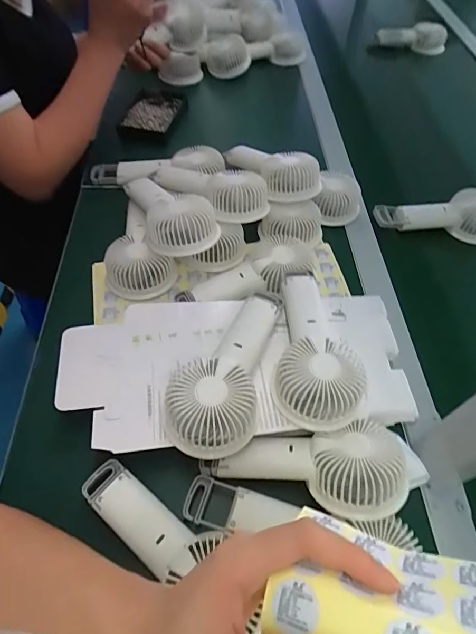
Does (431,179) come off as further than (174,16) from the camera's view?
Yes

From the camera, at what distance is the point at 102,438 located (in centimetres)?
35.8

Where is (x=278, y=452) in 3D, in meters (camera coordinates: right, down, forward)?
(0.037, 0.123, 0.363)

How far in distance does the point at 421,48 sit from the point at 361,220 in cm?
64.1

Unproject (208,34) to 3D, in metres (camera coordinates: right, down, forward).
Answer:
(-0.056, -0.531, 0.748)

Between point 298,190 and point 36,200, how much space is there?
1.387 ft

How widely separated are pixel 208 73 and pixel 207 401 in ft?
2.60

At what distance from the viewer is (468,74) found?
38.36 inches

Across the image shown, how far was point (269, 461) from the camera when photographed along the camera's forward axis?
1.184 feet

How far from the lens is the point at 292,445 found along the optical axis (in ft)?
1.21

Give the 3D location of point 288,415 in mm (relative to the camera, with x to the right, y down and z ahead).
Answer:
(47, 92, 371)

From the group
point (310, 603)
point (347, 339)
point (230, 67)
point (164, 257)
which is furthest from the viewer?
point (230, 67)

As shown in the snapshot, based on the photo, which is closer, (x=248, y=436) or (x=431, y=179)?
(x=248, y=436)

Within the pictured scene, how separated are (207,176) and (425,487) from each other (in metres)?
0.45

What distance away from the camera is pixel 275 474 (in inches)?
14.12

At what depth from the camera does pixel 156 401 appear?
38.1 cm

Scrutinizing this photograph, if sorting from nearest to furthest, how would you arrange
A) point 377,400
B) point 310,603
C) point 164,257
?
point 310,603 → point 377,400 → point 164,257

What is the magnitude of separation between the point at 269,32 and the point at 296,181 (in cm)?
54.1

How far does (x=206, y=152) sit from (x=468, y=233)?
1.348 ft

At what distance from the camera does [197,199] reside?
0.49m

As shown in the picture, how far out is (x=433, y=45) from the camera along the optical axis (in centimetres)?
92.0

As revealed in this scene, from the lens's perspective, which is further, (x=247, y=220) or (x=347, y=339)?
(x=247, y=220)

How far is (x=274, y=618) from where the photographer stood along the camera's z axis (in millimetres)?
197
